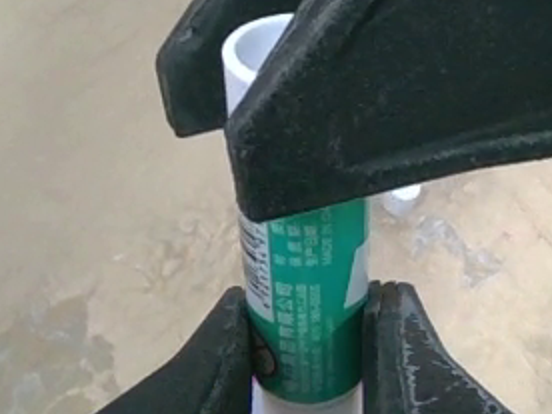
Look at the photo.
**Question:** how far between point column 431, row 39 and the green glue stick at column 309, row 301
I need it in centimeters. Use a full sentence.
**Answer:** Point column 431, row 39 and the green glue stick at column 309, row 301 sit about 4.4 centimeters from each other.

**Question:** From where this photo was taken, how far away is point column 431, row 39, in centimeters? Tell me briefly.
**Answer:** The depth of point column 431, row 39 is 9.5 centimeters.

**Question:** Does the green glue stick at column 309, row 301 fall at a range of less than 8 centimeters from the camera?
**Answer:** Nope.

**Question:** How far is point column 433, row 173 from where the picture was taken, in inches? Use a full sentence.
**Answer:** The distance between the lens and point column 433, row 173 is 4.0 inches.

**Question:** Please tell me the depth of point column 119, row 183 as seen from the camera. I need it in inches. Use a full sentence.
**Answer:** Point column 119, row 183 appears at a camera distance of 20.3 inches.

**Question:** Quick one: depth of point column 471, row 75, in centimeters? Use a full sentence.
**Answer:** From the viewpoint of this photo, point column 471, row 75 is 9.8 centimeters away.

